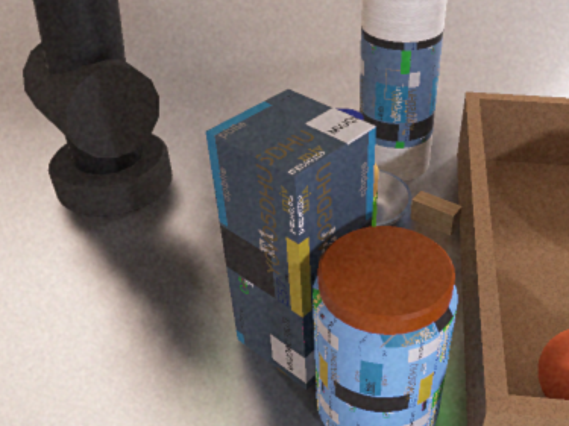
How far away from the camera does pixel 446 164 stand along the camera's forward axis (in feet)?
2.219

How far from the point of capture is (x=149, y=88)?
0.593m

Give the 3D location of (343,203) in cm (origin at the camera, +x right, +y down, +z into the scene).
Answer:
(3.6, -0.5, 39.4)

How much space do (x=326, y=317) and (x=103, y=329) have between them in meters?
0.230

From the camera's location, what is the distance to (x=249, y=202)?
1.288 ft

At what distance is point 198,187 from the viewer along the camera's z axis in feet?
2.186

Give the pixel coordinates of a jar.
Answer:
(383,337)

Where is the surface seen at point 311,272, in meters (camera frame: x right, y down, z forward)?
(0.017, 0.037, 0.400)

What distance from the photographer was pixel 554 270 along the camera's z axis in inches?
21.20

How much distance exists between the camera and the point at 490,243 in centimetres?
46.4

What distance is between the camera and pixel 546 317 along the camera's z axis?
1.634ft

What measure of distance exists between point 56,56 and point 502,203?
0.421 metres

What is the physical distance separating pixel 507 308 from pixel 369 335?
20.7 cm

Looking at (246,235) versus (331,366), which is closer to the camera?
(331,366)

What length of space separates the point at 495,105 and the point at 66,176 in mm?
420

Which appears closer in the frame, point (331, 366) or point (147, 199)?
point (331, 366)

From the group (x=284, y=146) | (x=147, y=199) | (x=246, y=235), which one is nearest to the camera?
(x=284, y=146)

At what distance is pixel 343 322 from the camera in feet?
1.164
